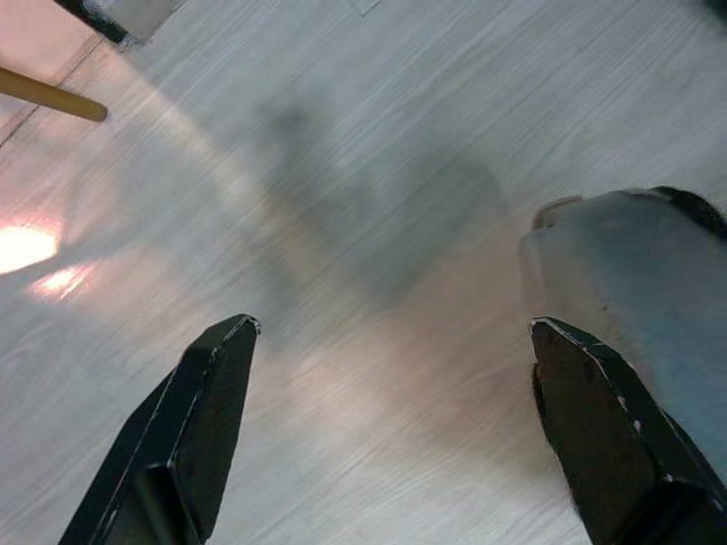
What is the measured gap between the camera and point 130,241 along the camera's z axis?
1.678 feet

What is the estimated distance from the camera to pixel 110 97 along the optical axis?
1.684 ft

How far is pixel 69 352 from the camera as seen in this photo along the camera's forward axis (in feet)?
1.71

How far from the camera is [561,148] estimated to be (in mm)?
478

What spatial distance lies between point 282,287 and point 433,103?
255mm

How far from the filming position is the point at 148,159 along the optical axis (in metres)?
0.51

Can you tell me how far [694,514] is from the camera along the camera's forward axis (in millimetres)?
64

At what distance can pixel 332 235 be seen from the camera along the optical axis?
497 mm

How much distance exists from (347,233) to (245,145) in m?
0.15

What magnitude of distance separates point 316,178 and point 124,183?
0.704 ft

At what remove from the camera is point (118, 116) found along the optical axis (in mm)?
513

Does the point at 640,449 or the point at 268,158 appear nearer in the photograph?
the point at 640,449

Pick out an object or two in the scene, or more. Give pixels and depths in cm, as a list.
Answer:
- pale wood floor [374,170]: 49.7 cm

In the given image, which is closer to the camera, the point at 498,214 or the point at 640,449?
the point at 640,449

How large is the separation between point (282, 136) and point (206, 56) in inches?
4.85

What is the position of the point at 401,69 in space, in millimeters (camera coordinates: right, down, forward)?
(37, -215, 496)

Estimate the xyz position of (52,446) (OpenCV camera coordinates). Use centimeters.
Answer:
(-35.4, 19.9, 52.0)
